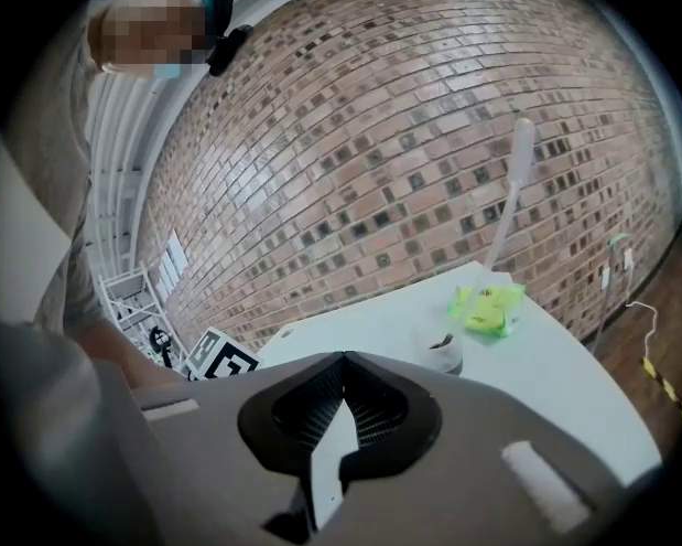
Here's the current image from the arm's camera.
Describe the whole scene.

The camera looks over a grey and black gripper toward a white table against a brick wall. On the table are a bright green packet and a small white rounded object with something dark in it, with a long pale translucent item rising nearby. A person with a blurred face stands at the left, near a black-and-white square marker, and cables hang by the wall on the right.

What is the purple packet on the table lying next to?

The packet on the table is bright green, not purple, and it lies near a small white rounded object.

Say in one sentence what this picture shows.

A wide-angle view past a gripper's dark jaws shows a white table with a few items on it, a brick wall behind, and a person at the left.

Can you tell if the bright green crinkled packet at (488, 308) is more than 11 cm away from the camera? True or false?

true

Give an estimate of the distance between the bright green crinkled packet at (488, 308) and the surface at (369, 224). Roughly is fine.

about 39 cm

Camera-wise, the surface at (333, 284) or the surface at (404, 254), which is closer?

the surface at (404, 254)

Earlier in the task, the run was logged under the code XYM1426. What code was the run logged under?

The run was logged under the code XYM1426.

